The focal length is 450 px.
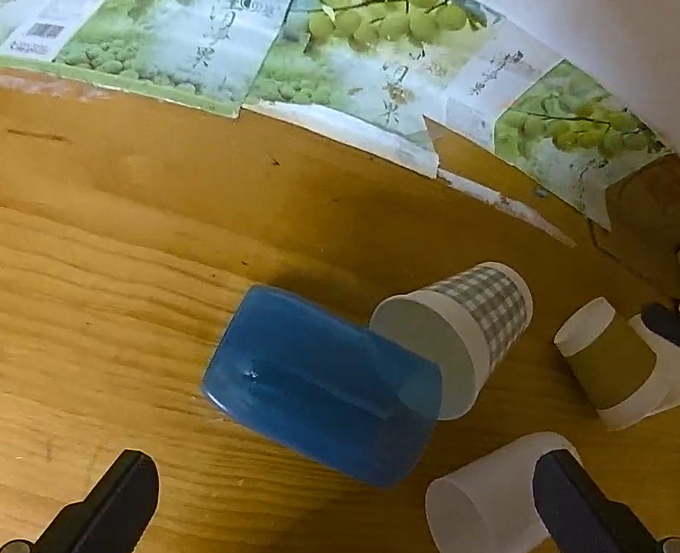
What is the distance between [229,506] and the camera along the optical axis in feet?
0.658

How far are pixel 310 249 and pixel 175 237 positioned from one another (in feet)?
0.264

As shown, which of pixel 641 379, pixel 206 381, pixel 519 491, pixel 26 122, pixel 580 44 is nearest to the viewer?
pixel 206 381

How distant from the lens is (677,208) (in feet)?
1.368

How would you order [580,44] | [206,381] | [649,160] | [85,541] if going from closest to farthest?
1. [85,541]
2. [206,381]
3. [580,44]
4. [649,160]

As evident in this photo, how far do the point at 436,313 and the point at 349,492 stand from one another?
4.22 inches

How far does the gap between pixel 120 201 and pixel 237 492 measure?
0.573ft

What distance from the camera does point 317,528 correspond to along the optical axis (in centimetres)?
21.1

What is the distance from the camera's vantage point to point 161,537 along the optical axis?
18.2 centimetres

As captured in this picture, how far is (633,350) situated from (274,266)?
254mm

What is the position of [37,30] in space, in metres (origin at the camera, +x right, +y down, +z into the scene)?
(-0.238, -0.205, 0.264)

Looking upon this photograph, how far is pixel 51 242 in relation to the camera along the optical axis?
217 mm

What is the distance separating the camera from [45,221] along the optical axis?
22.0 cm

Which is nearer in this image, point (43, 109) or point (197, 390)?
point (197, 390)

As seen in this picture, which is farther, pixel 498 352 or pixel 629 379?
pixel 629 379

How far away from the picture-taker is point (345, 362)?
19.1 cm

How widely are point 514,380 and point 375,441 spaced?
0.495 ft

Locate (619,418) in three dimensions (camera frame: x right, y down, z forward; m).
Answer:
(0.205, 0.098, 0.273)

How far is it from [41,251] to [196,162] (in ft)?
0.358

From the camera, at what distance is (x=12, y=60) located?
0.248m

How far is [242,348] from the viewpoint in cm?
18.0

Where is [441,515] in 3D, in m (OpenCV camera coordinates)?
(0.056, 0.130, 0.219)

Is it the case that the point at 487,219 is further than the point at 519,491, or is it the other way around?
the point at 487,219
